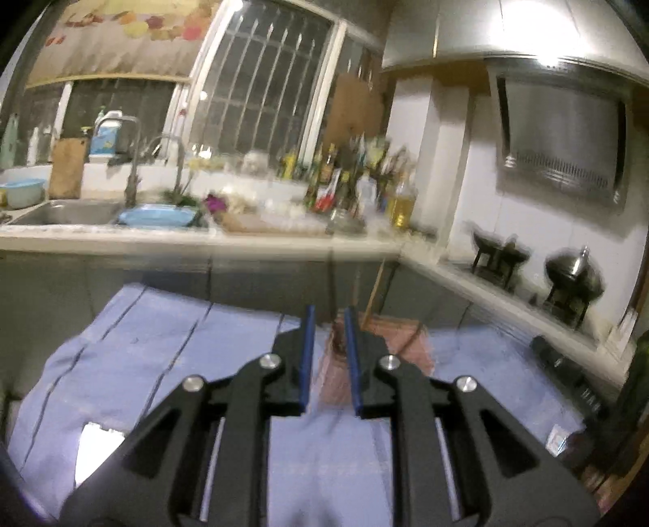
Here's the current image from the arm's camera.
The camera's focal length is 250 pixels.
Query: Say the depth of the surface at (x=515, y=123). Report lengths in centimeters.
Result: 79.1
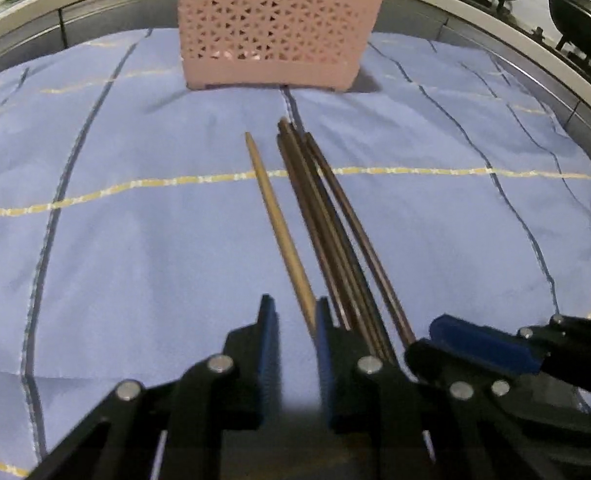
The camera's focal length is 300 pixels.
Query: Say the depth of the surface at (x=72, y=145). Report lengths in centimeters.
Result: 16.4
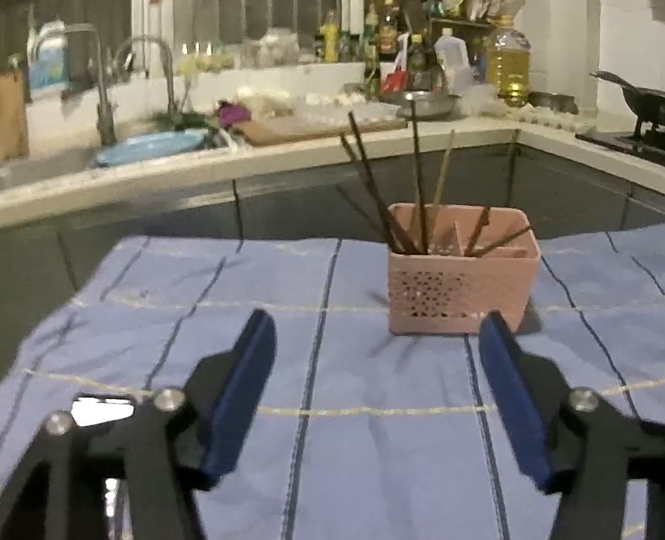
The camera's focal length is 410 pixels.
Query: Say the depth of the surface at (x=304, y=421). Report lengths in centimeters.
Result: 35.1
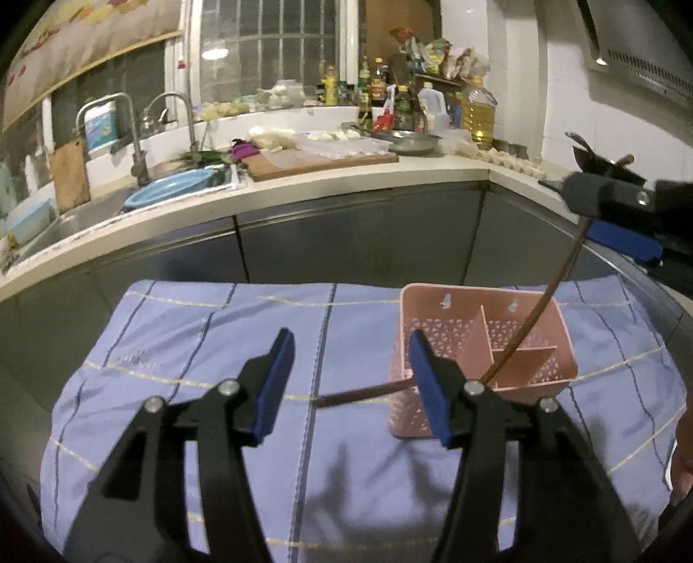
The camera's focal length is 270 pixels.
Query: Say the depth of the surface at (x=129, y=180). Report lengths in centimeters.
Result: 64.3
